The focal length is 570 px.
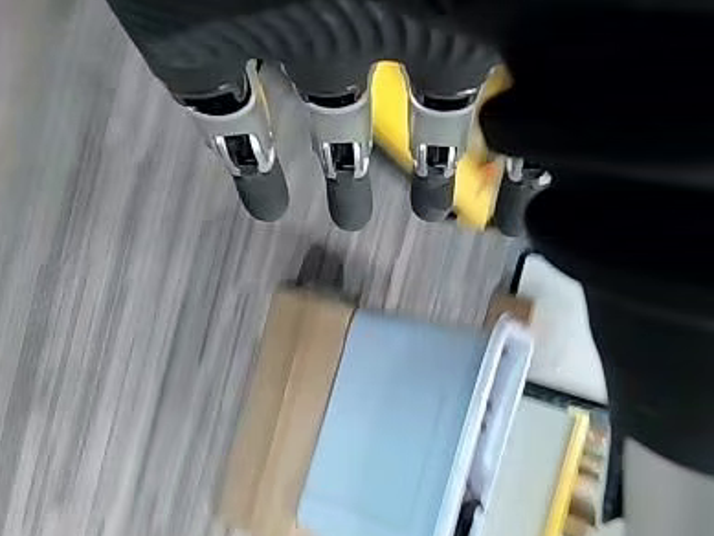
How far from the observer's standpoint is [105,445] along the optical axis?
27.22 inches

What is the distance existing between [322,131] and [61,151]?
480 millimetres

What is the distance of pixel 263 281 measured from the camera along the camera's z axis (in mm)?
857

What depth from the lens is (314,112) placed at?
0.15 metres

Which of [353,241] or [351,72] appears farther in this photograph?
[353,241]

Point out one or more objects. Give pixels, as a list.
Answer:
- box [397,446]

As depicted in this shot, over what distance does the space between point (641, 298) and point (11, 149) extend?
22.27 inches

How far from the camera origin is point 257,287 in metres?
0.85

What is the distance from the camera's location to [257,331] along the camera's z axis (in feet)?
2.89

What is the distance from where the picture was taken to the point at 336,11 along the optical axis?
0.08m

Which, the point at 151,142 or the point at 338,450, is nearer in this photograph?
the point at 151,142

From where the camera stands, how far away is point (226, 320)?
2.665ft

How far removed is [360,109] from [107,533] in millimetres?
771

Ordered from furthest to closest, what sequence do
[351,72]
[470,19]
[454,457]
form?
[454,457] → [351,72] → [470,19]

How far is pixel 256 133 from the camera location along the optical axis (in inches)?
5.67

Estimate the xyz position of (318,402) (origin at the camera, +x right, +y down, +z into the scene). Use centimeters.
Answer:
(-6.2, 21.6, 89.8)

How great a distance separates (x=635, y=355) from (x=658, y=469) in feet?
0.05

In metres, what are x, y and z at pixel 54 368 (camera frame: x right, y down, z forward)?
(-0.314, 0.106, 0.604)
